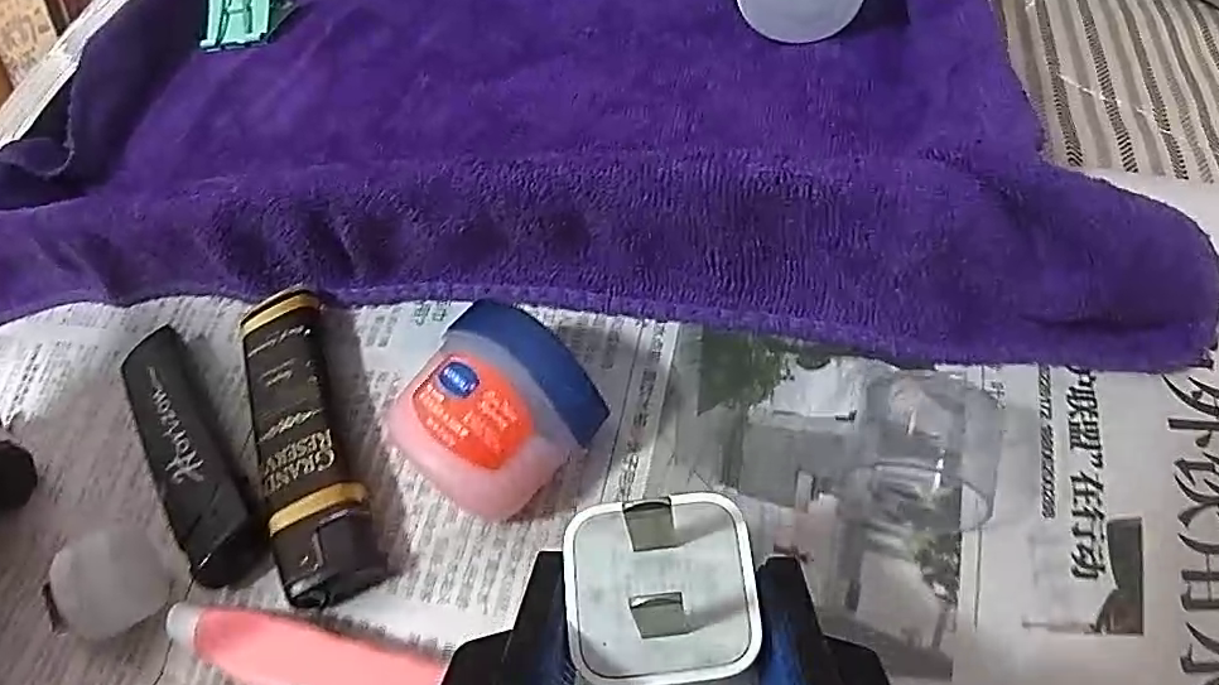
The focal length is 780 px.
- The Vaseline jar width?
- 3.5 centimeters
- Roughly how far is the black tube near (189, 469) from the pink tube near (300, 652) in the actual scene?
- 5.5 centimeters
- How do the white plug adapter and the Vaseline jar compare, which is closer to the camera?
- the white plug adapter
